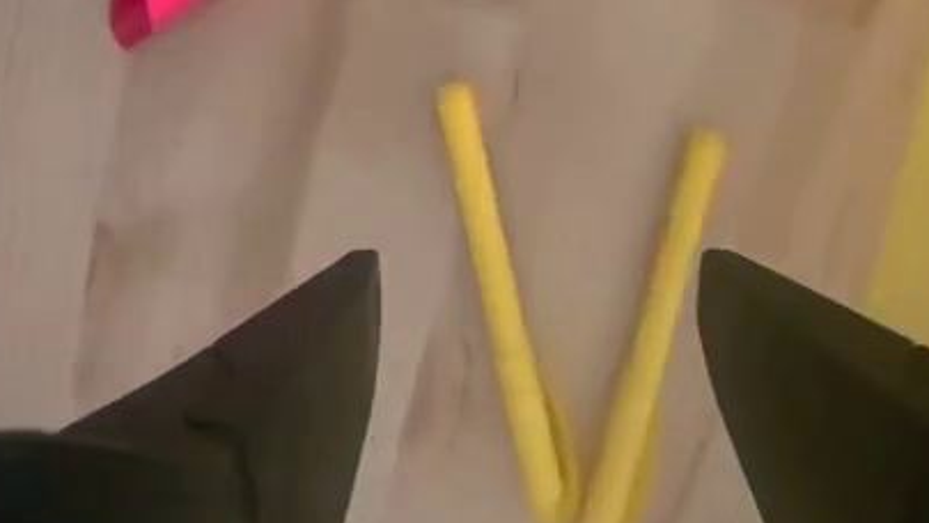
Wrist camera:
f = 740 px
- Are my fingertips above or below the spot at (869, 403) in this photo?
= above
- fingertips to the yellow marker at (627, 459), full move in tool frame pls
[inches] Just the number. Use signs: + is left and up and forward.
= -1.4, -4.2, 3.1
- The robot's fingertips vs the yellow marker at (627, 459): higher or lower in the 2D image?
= higher
